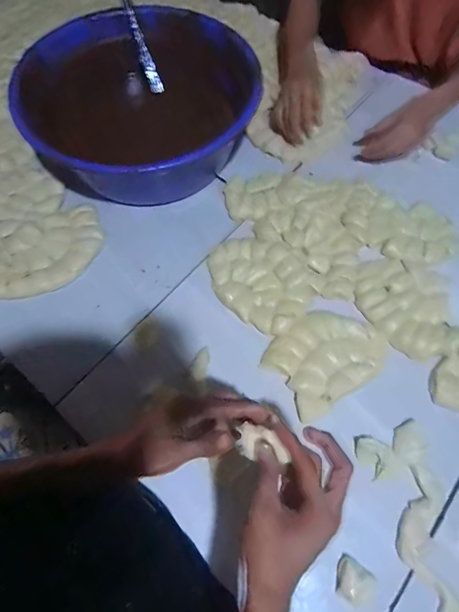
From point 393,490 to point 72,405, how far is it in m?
0.470

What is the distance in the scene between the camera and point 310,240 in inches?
24.52

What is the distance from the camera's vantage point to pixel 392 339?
55.6 centimetres

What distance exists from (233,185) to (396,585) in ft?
2.141

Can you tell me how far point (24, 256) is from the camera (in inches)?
23.29

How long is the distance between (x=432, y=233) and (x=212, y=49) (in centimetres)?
53.2

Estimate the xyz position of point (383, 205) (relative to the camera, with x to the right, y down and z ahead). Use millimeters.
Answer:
(287, -188, 663)

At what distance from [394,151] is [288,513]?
65.1cm

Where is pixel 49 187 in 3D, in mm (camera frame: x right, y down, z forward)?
(-343, -225, 653)

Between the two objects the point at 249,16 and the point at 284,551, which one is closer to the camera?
the point at 284,551

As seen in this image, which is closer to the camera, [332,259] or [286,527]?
[286,527]

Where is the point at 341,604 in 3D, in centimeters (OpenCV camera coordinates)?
(13.6, 36.5, 43.4)

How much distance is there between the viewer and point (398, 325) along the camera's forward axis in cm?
56.3

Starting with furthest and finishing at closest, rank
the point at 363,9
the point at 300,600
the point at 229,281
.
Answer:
the point at 363,9
the point at 229,281
the point at 300,600

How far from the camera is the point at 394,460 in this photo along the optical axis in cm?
49.0

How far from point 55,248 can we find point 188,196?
0.855 feet

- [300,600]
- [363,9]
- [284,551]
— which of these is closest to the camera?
[284,551]

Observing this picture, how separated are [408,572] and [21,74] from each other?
92.9 centimetres

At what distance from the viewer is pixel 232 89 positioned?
2.322 ft

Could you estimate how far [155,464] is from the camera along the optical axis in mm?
312

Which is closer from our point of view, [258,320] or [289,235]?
[258,320]

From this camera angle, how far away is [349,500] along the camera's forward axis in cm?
48.0

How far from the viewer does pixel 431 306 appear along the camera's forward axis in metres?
0.579
